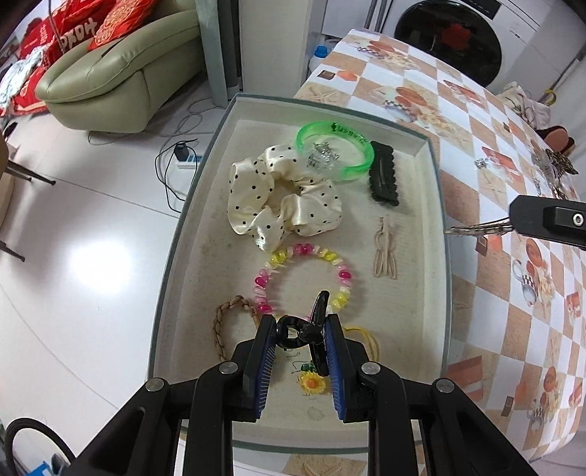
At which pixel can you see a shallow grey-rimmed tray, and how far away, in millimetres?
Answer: (432, 174), 211 mm
